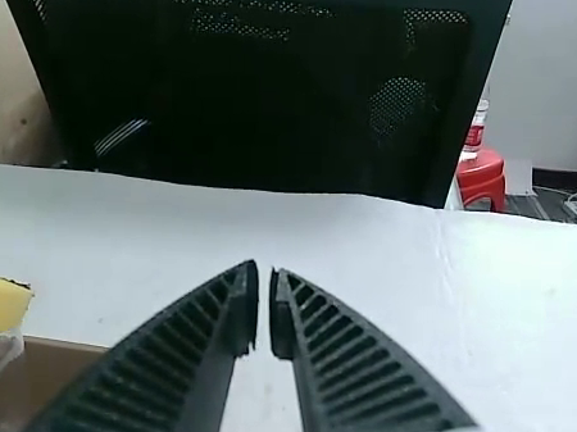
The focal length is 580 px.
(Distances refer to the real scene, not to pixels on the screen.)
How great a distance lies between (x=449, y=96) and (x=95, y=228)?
12.87 inches

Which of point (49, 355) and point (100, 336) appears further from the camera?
point (100, 336)

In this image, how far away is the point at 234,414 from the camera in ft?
0.92

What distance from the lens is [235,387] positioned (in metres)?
0.30

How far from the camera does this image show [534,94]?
1957 mm

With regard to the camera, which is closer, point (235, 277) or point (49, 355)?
point (235, 277)

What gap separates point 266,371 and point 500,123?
192.5cm

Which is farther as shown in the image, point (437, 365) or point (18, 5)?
point (18, 5)

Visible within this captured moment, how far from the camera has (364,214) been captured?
0.46 meters

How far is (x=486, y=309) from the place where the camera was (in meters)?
0.37

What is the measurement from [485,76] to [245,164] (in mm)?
240

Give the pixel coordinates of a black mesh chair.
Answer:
(250, 69)

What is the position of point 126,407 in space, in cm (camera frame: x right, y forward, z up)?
(-2.6, 9.3, -3.0)

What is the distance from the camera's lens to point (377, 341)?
108 mm

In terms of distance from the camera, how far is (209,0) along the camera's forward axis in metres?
0.46

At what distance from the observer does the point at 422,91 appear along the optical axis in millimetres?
521

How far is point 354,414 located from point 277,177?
0.50 meters

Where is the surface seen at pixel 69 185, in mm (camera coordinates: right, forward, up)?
(-178, 470, 25)
